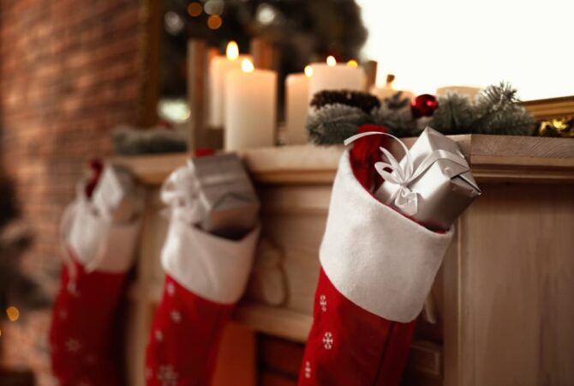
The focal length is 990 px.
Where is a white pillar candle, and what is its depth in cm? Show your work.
Pixel: (250, 107)
Edge pixels: (248, 147), (250, 61)
Apparent size = sqrt((250 - 248)^2 + (147 - 61)^2) = 86 px
Real size: about 14.4 cm
Depth = focal length * real size / apparent size = 990 * 14.4 / 86 = 165.8 cm
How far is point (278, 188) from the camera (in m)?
1.59
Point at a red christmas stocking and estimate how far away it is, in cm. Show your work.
Pixel: (368, 281)
Edge pixels: (355, 384), (371, 127)
Apparent size = sqrt((371 - 355)^2 + (384 - 127)^2) = 257 px
Real size: about 32.3 cm
Depth = focal length * real size / apparent size = 990 * 32.3 / 257 = 124.4 cm
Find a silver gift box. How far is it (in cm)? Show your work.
Pixel: (435, 182)
Edge pixels: (434, 228), (437, 131)
Apparent size = sqrt((437 - 434)^2 + (228 - 131)^2) = 97 px
Real size: about 11.6 cm
Depth = focal length * real size / apparent size = 990 * 11.6 / 97 = 118.4 cm
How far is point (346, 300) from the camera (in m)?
1.25
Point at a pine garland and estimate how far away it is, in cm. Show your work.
Pixel: (403, 123)
Edge pixels: (307, 120), (529, 113)
Apparent size = sqrt((529 - 307)^2 + (120 - 113)^2) = 222 px
Real size: about 29.3 cm
Depth = focal length * real size / apparent size = 990 * 29.3 / 222 = 130.7 cm
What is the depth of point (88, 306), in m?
2.03
